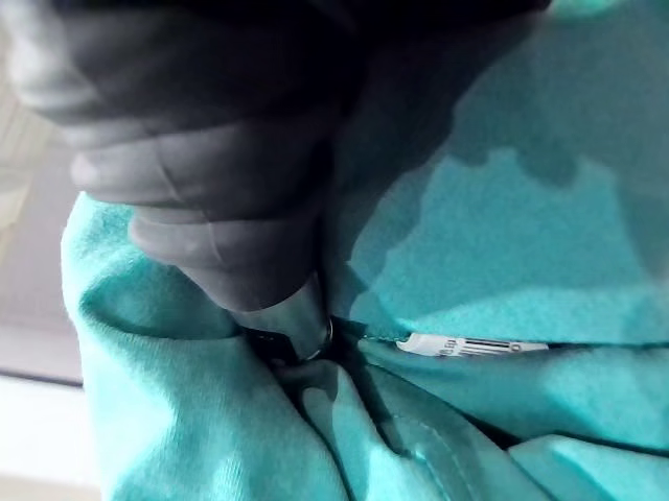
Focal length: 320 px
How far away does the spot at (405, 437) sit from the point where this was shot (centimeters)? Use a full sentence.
The distance between the lens and the spot at (405, 437) is 7.8 centimetres.
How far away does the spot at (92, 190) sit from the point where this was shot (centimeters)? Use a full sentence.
The distance between the lens and the spot at (92, 190) is 6.1 centimetres.
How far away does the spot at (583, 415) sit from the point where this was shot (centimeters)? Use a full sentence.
The distance between the lens and the spot at (583, 415) is 7.7 centimetres.
